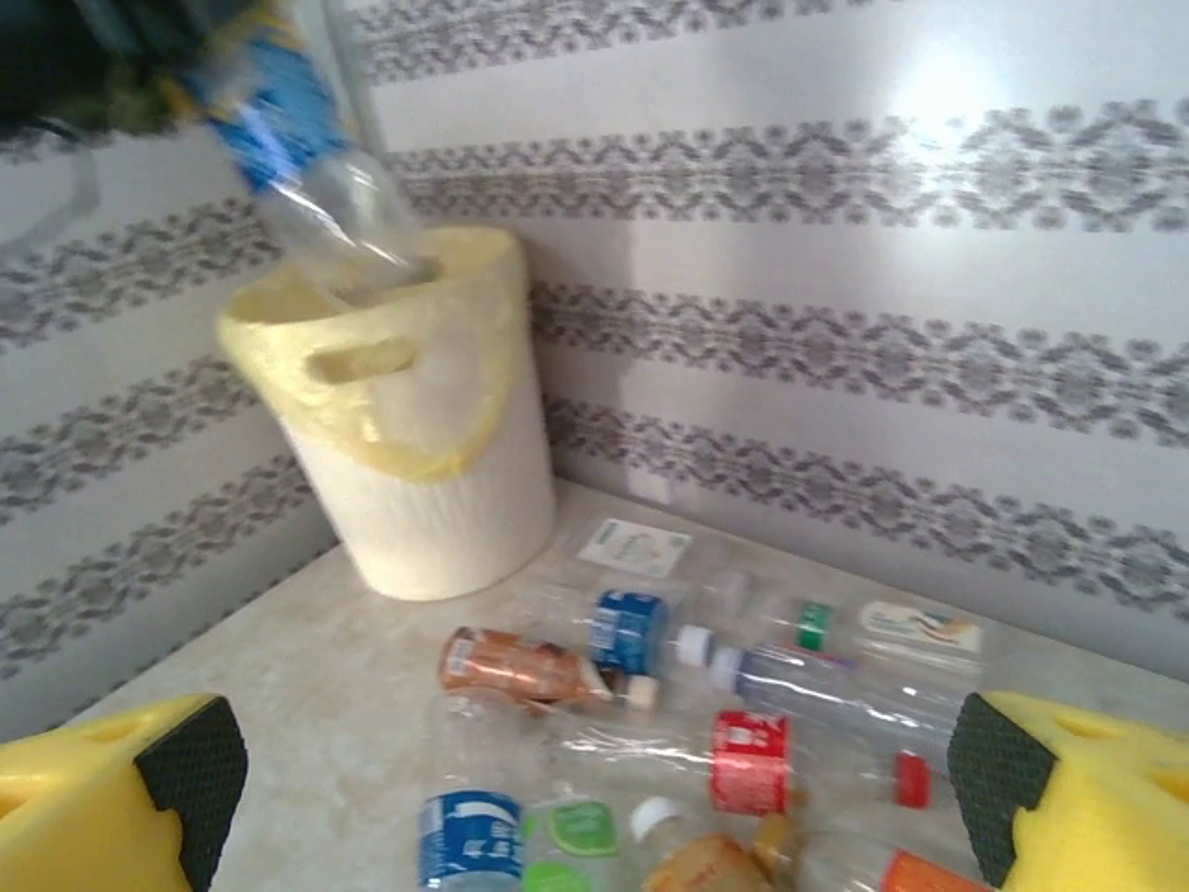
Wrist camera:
**Question:** Camera's view: is rightward or leftward the way to push the orange-label bottle seen at (725, 859) so it ends up touching the red cap seen at (914, 779)?
**Answer:** rightward

**Question:** Scanning the photo from the right edge inward, does the red cap seen at (914, 779) show up earlier than the orange-label bottle seen at (725, 859)?
**Answer:** yes

